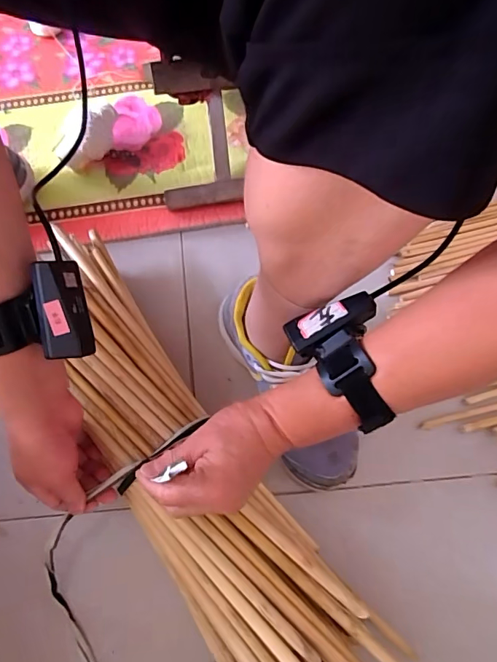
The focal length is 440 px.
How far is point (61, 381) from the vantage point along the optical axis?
0.35 m

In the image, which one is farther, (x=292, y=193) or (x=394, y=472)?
(x=394, y=472)

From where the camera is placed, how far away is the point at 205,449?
32.4cm

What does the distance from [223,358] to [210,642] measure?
30.3 centimetres

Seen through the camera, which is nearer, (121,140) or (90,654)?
(90,654)

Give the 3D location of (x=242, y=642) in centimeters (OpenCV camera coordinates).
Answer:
(-0.5, 25.4, 33.4)

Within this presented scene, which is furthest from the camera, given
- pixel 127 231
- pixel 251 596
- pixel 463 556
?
pixel 127 231

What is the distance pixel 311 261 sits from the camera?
304mm

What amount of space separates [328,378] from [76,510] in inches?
10.05

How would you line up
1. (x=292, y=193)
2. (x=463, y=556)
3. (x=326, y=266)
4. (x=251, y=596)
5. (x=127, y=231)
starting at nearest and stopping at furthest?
(x=292, y=193), (x=326, y=266), (x=251, y=596), (x=463, y=556), (x=127, y=231)

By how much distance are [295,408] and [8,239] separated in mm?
237

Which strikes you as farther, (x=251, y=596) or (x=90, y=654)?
(x=90, y=654)

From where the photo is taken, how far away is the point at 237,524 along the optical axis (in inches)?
14.67

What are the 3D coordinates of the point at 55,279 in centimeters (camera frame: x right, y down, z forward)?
(-13.6, -3.6, 29.8)

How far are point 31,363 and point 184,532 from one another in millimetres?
196

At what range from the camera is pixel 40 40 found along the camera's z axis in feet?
2.40

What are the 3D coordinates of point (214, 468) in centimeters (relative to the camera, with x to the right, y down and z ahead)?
(-2.5, 10.2, 31.1)

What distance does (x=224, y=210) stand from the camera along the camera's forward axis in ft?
1.99

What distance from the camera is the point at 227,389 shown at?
0.53 metres

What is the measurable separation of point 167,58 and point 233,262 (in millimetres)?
234

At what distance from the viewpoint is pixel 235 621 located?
1.116 feet

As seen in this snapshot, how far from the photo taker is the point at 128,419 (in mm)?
404

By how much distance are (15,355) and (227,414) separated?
0.17m
